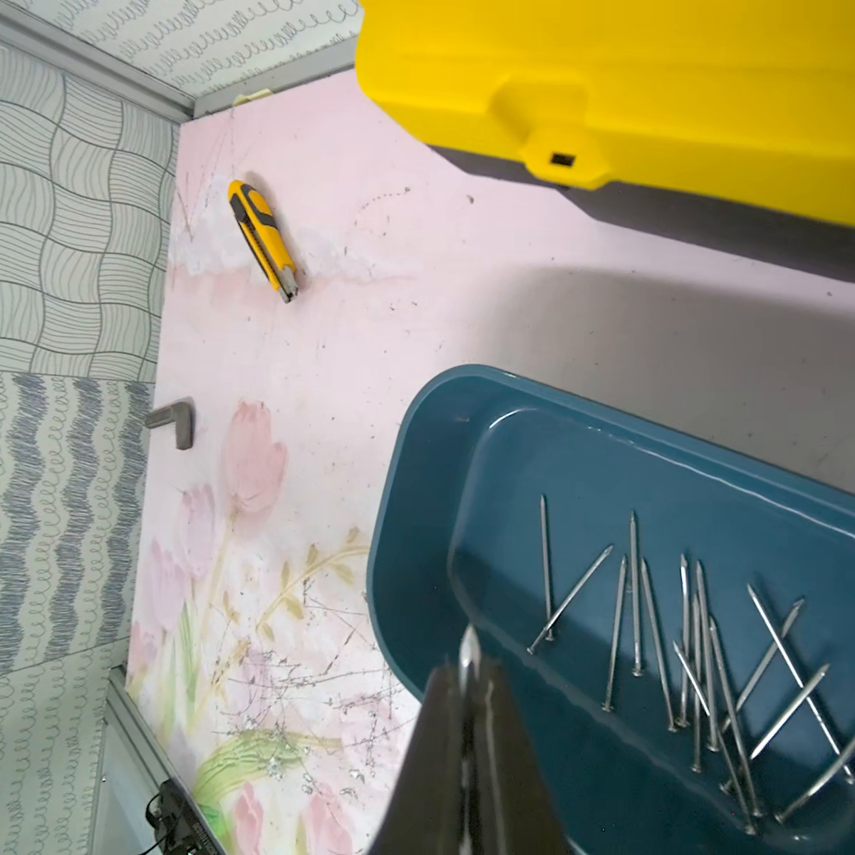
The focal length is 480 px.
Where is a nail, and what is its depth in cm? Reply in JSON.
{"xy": [608, 547], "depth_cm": 25.2}
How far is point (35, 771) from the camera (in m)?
0.643
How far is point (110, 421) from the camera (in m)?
0.631
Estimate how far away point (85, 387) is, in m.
0.602
